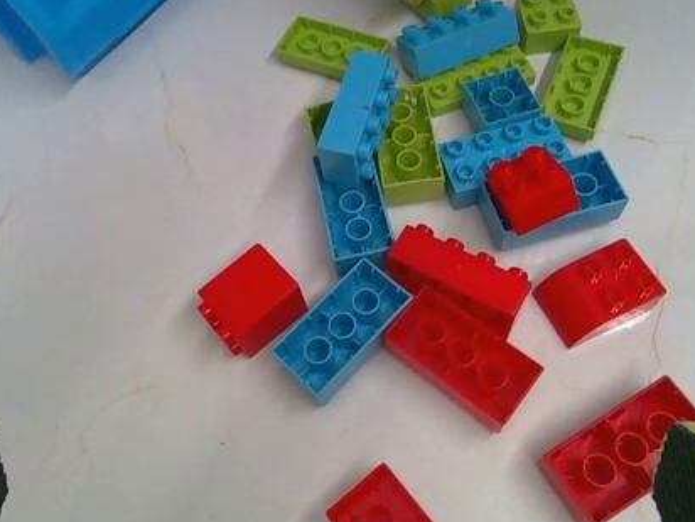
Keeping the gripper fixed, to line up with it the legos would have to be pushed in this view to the left.
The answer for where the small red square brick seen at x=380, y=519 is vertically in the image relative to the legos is down.
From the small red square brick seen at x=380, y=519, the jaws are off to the left as seen in the photo.
